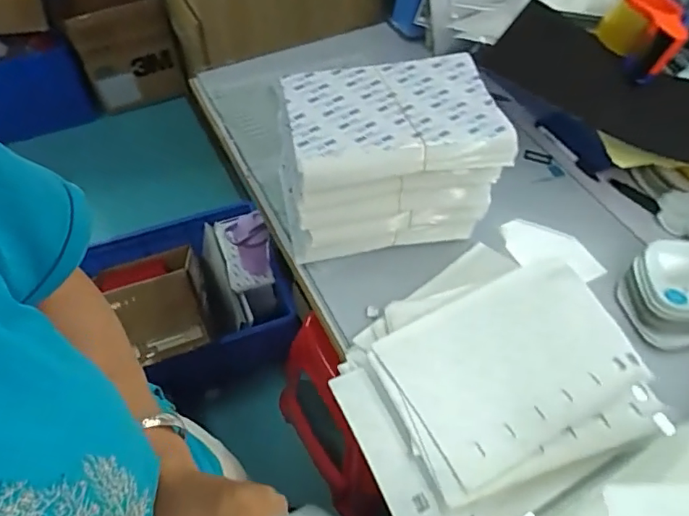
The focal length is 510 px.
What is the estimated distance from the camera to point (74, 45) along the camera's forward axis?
59.11 inches

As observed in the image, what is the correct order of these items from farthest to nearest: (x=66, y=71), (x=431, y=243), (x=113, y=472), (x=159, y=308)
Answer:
(x=66, y=71)
(x=159, y=308)
(x=431, y=243)
(x=113, y=472)

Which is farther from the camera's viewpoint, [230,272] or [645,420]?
[230,272]

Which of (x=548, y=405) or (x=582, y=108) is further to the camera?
(x=582, y=108)

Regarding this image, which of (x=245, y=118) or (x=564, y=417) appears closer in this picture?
(x=564, y=417)

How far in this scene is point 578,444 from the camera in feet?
1.657

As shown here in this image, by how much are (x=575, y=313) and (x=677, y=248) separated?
169 millimetres

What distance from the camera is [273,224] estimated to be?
27.11 inches

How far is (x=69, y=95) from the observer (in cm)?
160.1

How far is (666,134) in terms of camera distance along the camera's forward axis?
0.728 metres

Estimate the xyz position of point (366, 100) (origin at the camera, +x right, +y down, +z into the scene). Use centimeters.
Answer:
(2.3, -17.0, 55.6)

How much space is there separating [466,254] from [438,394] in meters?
0.200

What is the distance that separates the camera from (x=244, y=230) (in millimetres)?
1103

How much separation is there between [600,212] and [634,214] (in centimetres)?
4.2

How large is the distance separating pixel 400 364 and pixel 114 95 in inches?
59.33

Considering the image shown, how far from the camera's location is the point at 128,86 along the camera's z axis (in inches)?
65.11

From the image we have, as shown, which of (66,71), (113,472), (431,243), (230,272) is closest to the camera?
(113,472)

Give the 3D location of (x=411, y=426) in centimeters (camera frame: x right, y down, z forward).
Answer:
(6.6, 16.7, 51.3)

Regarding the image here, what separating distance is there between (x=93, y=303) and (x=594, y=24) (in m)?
0.788

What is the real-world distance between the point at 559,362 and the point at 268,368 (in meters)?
0.866

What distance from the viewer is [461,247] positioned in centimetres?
66.1

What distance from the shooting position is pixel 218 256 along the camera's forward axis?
1.306 meters

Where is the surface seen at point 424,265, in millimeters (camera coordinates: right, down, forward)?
(100, 10, 654)
